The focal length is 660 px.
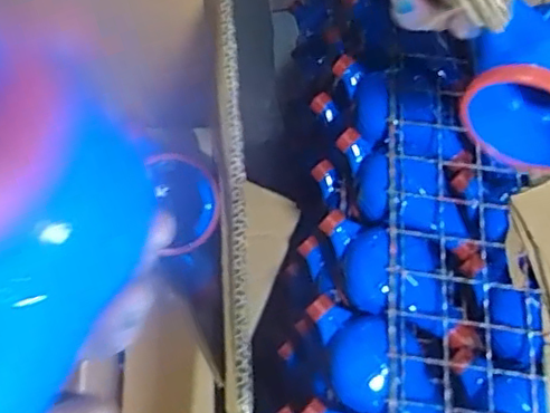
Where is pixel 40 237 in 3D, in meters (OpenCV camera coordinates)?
(-0.076, 0.010, 0.212)

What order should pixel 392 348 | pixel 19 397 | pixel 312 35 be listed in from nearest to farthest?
pixel 19 397, pixel 392 348, pixel 312 35

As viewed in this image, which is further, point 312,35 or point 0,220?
point 312,35

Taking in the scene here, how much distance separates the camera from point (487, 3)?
33.2cm

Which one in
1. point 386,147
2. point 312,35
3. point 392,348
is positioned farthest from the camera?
point 312,35

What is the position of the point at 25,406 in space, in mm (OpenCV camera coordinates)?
(-75, 60, 200)

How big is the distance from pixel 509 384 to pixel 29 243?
482 millimetres

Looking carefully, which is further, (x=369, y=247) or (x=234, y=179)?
(x=369, y=247)

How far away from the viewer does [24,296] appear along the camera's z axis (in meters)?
0.207

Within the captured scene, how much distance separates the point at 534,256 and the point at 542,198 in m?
0.051

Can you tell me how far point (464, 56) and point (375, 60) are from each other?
86mm

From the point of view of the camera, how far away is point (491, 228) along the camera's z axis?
24.36 inches

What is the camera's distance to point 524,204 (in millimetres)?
598

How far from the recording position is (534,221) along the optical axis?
1.938ft

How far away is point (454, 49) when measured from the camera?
66.2 centimetres

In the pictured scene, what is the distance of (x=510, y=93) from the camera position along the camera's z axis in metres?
0.449

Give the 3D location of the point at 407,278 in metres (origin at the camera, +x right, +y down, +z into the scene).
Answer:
(0.114, 0.061, 0.595)

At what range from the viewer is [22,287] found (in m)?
0.207

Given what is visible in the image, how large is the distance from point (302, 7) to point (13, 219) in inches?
38.31

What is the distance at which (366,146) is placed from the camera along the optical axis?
65.2cm

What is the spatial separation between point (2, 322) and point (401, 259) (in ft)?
1.425

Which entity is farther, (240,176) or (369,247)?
(369,247)
